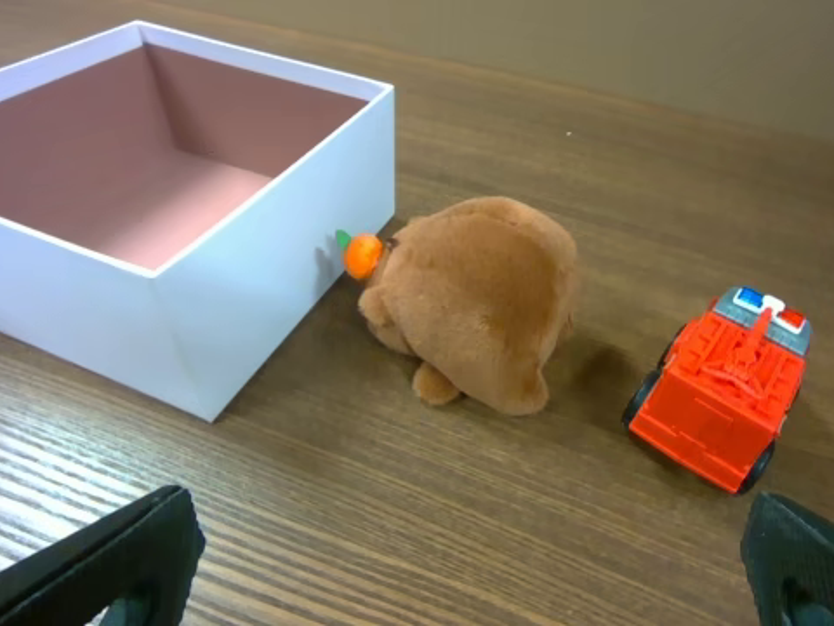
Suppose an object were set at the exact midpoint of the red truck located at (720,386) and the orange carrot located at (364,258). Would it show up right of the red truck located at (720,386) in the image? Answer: No.
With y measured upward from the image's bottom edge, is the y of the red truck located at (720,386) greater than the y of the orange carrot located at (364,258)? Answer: No.
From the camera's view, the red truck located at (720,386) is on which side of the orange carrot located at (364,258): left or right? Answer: Right.
